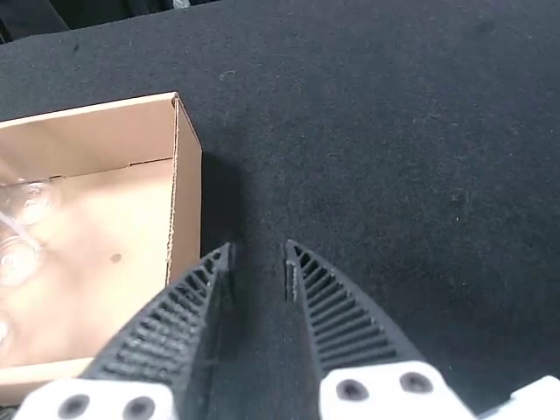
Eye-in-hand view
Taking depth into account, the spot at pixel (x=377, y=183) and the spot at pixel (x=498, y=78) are 13.0 centimetres apart.
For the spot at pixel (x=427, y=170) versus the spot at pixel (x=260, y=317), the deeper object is the spot at pixel (x=427, y=170).
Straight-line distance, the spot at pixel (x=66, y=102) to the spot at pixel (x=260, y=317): 26.9 centimetres.
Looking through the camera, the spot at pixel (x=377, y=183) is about 26.3 centimetres away.
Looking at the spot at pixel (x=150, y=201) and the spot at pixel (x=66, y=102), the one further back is the spot at pixel (x=66, y=102).
